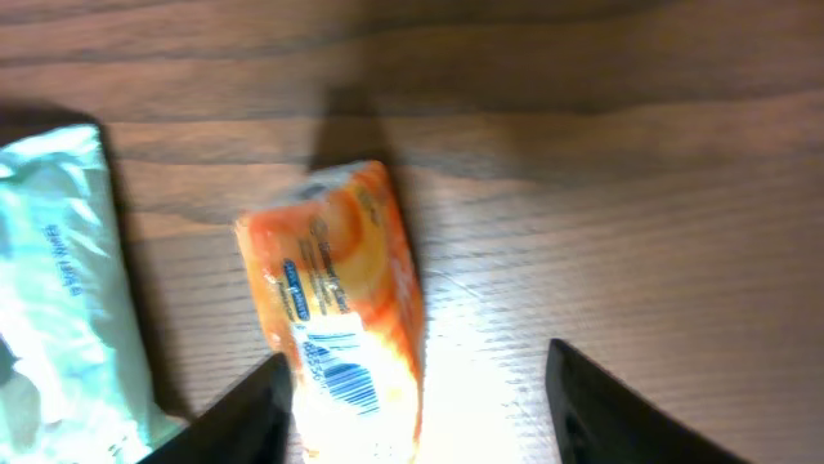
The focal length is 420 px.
**Question:** From the gripper camera's point of view, where exactly is the black barcode? Please answer with x, y, z in mm using the axes x forward, y left, z up.
**Answer:** (94, 13, -33)

